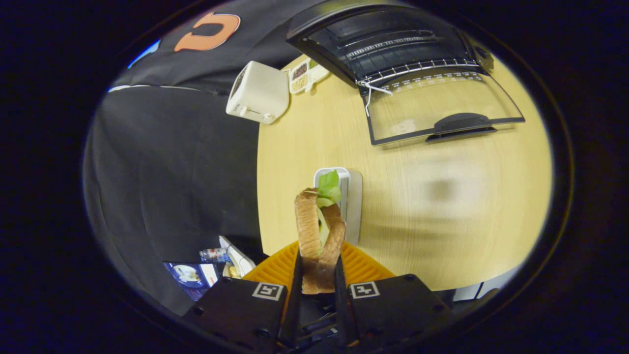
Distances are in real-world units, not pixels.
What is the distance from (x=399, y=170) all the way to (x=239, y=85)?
1.420ft

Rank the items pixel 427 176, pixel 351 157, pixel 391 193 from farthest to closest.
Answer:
pixel 351 157 > pixel 391 193 > pixel 427 176

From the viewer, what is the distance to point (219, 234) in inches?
38.53

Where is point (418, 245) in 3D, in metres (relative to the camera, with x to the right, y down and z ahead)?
(0.151, 0.113, 0.183)

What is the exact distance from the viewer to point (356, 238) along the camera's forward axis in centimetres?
25.3

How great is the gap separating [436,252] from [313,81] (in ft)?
1.597

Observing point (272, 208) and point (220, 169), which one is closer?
point (272, 208)

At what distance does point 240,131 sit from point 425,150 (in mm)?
932

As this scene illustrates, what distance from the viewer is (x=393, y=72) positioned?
0.613ft

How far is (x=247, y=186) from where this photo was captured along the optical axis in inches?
39.76

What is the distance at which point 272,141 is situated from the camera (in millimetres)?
468

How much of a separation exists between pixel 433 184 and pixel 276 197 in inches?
15.05

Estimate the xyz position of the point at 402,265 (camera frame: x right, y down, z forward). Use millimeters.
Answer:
(136, 160, 191)

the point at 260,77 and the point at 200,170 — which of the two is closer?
the point at 260,77

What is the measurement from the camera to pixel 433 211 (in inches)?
7.09

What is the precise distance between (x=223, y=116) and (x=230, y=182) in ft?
1.608

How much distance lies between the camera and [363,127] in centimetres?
27.3

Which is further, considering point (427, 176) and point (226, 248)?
point (226, 248)

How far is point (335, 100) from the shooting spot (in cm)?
31.5

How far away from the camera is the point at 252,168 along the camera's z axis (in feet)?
3.222

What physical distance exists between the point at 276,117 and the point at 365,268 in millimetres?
448

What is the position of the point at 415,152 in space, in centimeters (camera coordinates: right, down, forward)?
(15.0, -4.9, 21.0)

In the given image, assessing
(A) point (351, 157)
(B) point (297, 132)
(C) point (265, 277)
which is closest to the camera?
(C) point (265, 277)
